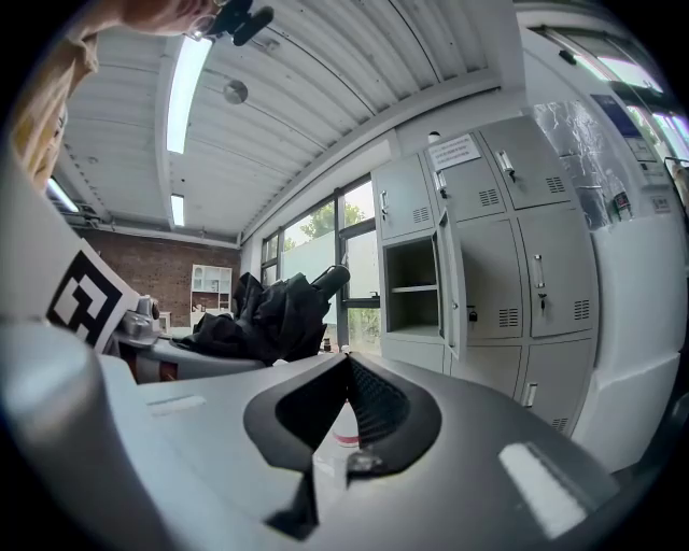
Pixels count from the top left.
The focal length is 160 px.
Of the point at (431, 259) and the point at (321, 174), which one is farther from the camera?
The point at (321, 174)
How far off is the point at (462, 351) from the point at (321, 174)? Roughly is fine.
2.14 m
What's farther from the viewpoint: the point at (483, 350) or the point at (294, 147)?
The point at (294, 147)
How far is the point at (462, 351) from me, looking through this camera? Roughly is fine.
0.32 m
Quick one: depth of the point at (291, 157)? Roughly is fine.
1.70 m
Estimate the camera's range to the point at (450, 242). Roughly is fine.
0.39 m
